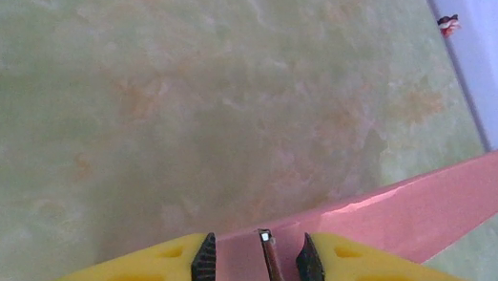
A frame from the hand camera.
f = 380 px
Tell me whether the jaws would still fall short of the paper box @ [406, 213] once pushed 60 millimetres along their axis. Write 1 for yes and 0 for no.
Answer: 0
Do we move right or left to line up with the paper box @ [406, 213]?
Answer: right
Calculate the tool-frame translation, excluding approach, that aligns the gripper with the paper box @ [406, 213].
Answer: right by 52 millimetres, down by 23 millimetres
